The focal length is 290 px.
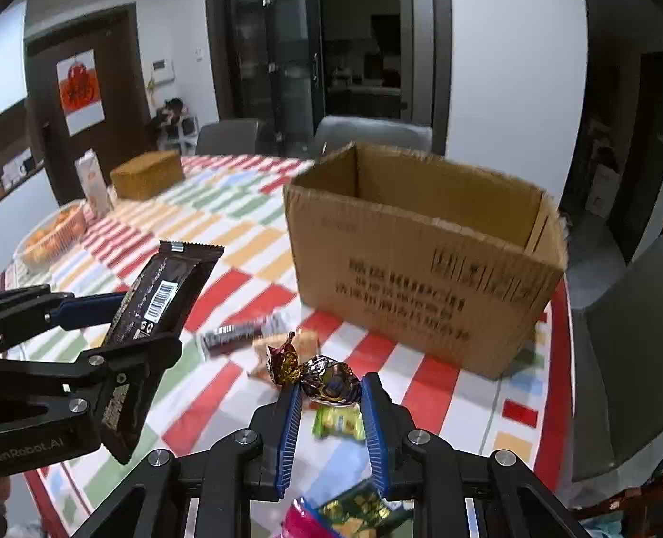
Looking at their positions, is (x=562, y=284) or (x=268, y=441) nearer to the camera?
(x=268, y=441)

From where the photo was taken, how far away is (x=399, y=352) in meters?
0.279

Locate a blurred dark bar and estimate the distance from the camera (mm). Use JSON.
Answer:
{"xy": [240, 333], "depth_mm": 288}

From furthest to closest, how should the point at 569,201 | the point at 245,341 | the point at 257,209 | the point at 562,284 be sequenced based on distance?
the point at 569,201, the point at 257,209, the point at 562,284, the point at 245,341

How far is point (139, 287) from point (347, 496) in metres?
0.198

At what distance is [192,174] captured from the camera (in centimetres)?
79.2

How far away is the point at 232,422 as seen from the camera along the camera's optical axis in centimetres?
22.5

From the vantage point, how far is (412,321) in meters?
0.253

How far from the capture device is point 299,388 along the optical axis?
10.5 cm

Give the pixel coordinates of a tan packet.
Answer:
(261,352)

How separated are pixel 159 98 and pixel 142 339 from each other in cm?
259.2

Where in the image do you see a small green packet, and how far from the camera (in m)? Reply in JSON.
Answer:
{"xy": [337, 422], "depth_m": 0.211}

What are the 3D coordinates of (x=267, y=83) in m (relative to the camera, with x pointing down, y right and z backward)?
(-1.229, -0.411, -1.622)

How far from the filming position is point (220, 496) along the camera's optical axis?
0.049 metres

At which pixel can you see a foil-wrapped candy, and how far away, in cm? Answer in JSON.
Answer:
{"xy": [327, 378], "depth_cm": 10.9}

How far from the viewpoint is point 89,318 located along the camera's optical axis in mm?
125

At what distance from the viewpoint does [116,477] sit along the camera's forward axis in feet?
0.540

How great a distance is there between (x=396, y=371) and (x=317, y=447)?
103mm

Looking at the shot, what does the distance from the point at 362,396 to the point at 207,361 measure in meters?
0.228

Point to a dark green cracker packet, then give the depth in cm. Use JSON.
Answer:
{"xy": [360, 517], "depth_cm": 15.0}

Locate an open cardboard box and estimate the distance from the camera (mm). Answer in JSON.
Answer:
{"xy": [423, 269], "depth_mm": 212}

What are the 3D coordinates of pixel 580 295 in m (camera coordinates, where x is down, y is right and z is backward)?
(0.109, 1.538, -1.325)

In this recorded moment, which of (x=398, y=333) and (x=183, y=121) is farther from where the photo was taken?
(x=183, y=121)
